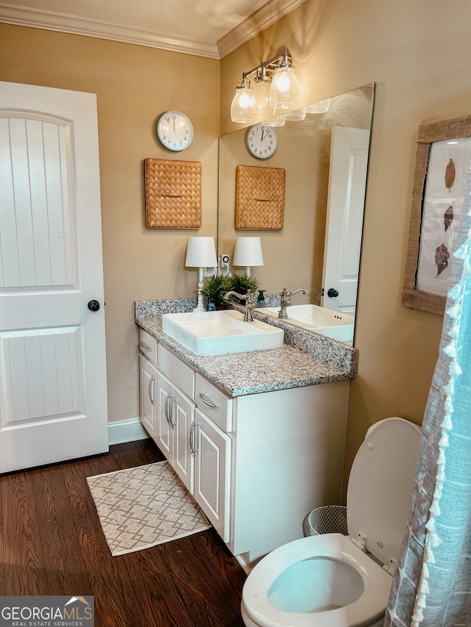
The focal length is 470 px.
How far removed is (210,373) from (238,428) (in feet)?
0.83

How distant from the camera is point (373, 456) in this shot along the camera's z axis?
1580mm

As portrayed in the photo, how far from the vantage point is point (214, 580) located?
1.91 meters

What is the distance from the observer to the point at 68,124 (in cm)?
249

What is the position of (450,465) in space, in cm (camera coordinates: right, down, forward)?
(43, 31, 94)

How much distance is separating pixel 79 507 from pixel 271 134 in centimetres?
216

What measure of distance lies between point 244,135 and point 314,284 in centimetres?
106

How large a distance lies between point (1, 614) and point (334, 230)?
1.95m

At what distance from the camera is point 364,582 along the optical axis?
1.42 m

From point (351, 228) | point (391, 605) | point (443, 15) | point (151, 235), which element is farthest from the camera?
point (151, 235)

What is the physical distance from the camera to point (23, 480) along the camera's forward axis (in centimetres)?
260

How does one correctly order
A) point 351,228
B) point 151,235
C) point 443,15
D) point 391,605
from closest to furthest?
point 391,605
point 443,15
point 351,228
point 151,235

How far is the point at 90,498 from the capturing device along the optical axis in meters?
2.43

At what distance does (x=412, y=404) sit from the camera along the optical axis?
1.64 m

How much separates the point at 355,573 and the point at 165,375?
137cm

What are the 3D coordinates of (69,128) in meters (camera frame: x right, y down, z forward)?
(-0.89, -0.99, 2.50)

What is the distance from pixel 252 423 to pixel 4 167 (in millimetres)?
1816

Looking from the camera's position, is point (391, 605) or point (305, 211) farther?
point (305, 211)

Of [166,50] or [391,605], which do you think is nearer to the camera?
[391,605]

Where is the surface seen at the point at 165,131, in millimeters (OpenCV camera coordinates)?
(-422, -1091, 2797)

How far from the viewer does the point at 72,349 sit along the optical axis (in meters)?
2.71

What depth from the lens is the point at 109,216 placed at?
276cm

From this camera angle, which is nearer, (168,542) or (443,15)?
(443,15)
